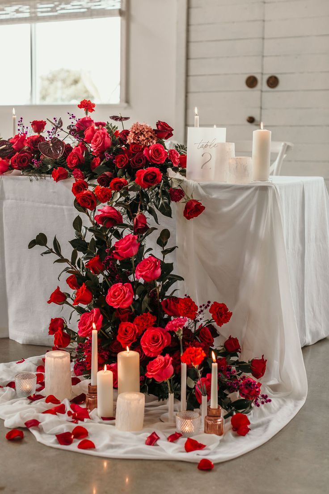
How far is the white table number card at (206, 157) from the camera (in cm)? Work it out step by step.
Opposite edges: (206, 127), (206, 182)
Actual size ~ 18.2 cm
Size in pixels = 182 - 127 = 55 px
Focal length ~ 570 px
Depth = focal length * actual size / size in pixels = 570 * 18.2 / 55 = 188.6 cm
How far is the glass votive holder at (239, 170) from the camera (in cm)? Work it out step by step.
Opposite edges: (240, 156), (240, 184)
Actual size ~ 8.9 cm
Size in pixels = 184 - 156 = 28 px
Depth = focal length * actual size / size in pixels = 570 * 8.9 / 28 = 181.2 cm
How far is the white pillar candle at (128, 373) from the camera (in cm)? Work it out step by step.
Opposite edges: (127, 347), (128, 392)
Actual size ~ 13.1 cm
Size in pixels = sqrt((128 - 127)**2 + (392 - 347)**2) = 45 px
Depth = focal length * actual size / size in pixels = 570 * 13.1 / 45 = 165.9 cm
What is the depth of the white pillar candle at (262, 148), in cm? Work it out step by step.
Opposite edges: (261, 122), (258, 181)
Actual size ~ 19.6 cm
Size in pixels = sqrt((261 - 258)**2 + (181 - 122)**2) = 59 px
Depth = focal length * actual size / size in pixels = 570 * 19.6 / 59 = 189.4 cm
